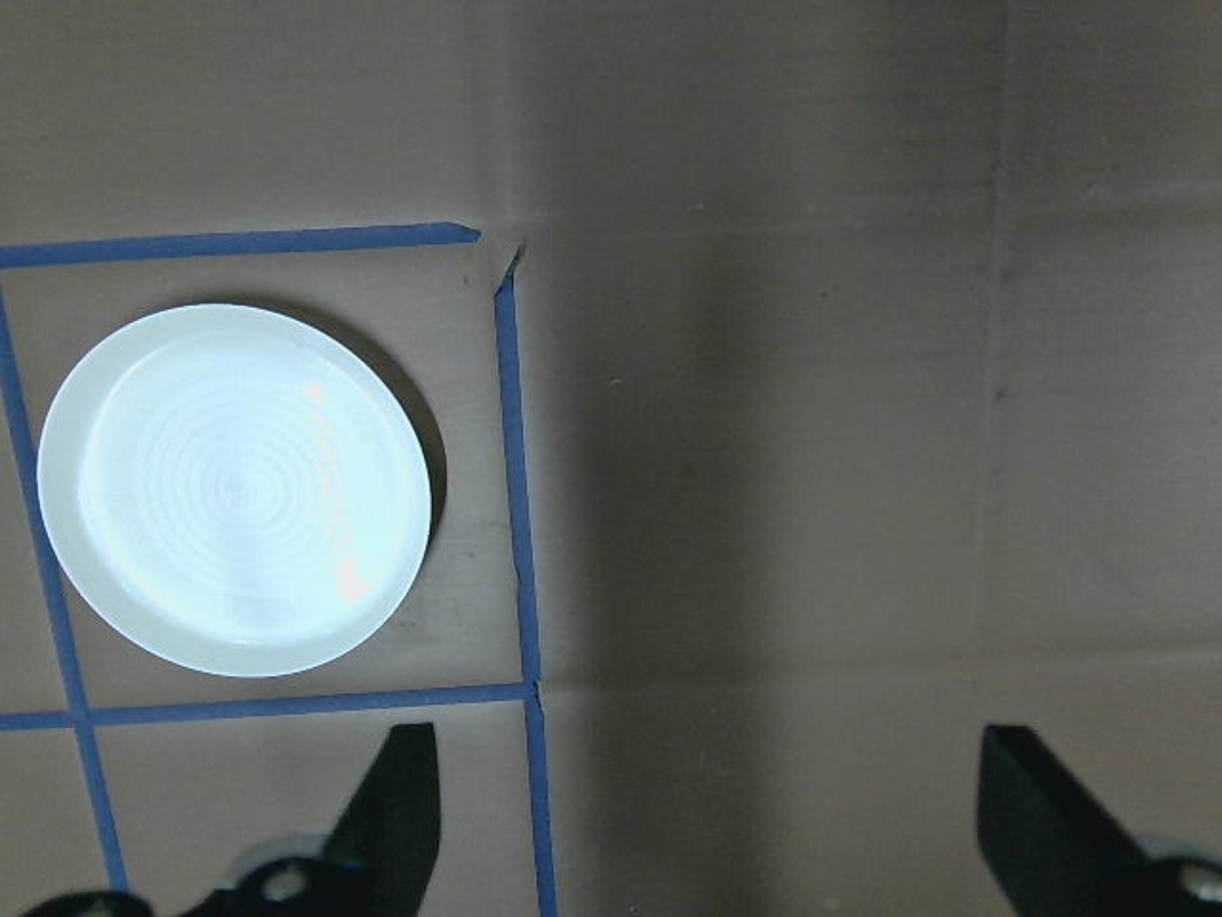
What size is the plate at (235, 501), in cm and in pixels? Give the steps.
True size ≈ 18.6 cm
Edges: (39, 490), (428, 490)
Size in pixels = 428 − 39 = 389 px
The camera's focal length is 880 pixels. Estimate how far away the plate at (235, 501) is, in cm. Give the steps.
Distance from the camera = focal length × true size / size in pixels = 880 × 18.6 / 389 = 42.1 cm
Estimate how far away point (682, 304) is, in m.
0.422
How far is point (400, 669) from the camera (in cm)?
46.2
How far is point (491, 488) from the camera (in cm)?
44.1
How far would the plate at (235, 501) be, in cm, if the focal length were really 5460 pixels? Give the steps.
Distance from the camera = focal length × true size / size in pixels = 5460 × 18.6 / 389 = 261.1 cm
